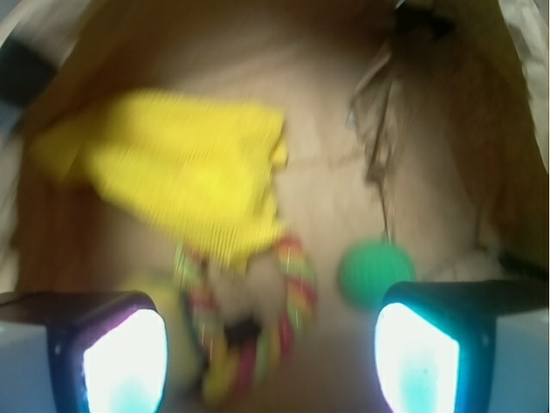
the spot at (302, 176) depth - 17 centimeters
